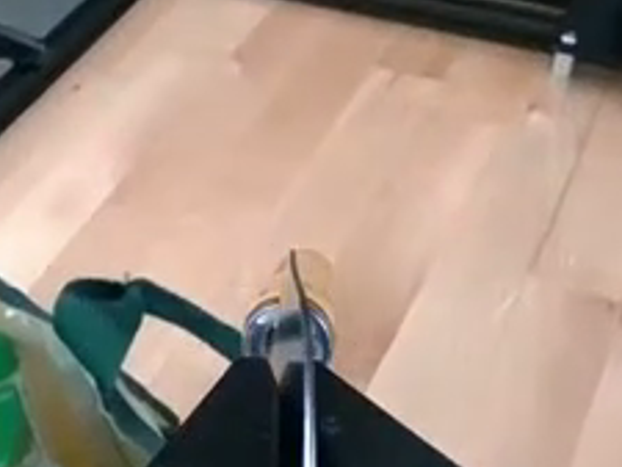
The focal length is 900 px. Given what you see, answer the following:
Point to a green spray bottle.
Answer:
[1, 415]

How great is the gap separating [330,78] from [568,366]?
25.4 cm

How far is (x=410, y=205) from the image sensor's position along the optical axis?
51.8cm

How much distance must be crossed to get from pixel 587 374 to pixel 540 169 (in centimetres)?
14.2

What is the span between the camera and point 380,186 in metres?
0.53

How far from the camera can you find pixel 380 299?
1.546ft

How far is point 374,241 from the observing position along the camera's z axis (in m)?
0.50

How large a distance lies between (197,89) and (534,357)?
28.3 centimetres

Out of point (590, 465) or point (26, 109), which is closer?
point (590, 465)

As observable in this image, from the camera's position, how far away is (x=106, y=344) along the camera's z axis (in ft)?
0.83

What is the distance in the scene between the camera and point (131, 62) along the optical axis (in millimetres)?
621

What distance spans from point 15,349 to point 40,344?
0.041 ft

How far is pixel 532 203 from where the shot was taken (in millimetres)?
518

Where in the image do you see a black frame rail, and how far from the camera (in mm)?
(53, 59), 603 mm

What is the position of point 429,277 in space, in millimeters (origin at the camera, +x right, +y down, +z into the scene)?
(60, 23, 481)

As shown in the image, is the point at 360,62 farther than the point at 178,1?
No

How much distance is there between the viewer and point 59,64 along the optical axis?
60.9 cm

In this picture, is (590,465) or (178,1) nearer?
(590,465)

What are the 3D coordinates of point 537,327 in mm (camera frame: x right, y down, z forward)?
(109, 46, 458)
